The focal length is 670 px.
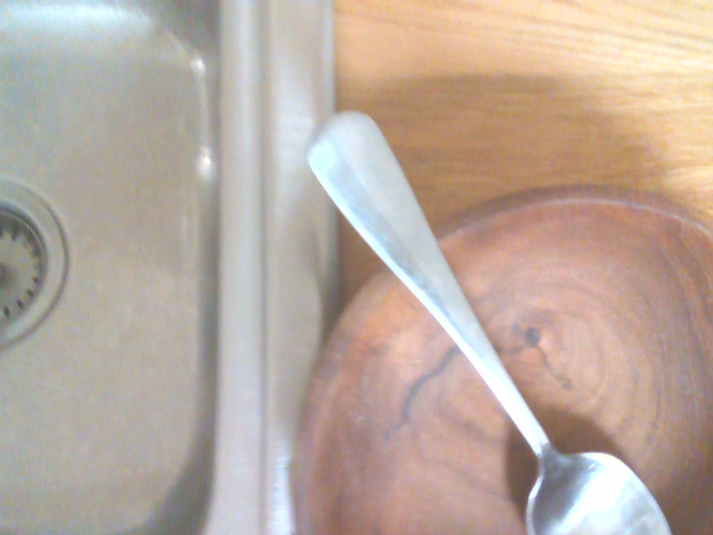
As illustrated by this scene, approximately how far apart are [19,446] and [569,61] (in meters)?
0.250

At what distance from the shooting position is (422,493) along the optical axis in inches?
9.29

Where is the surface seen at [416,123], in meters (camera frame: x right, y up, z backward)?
(0.023, 0.054, -0.262)

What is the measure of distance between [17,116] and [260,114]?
0.089 metres

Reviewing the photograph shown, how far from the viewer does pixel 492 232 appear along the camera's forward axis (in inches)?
8.55

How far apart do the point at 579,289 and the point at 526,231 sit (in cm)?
3.5

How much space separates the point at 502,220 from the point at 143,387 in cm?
13.9

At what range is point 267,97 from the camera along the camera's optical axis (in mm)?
257

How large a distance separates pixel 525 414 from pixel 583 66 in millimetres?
139

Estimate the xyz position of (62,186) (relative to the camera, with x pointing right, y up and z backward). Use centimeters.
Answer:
(-10.8, 2.7, -25.0)

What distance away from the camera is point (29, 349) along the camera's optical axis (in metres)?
0.241

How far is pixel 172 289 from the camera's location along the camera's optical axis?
24.8cm

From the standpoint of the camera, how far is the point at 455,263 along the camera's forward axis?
0.223m

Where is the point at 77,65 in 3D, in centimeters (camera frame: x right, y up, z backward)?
(-10.5, 7.4, -25.6)

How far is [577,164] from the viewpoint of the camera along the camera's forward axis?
0.868 feet

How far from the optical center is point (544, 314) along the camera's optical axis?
24.3 centimetres

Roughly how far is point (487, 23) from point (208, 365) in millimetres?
171

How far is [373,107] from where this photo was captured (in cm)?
26.2
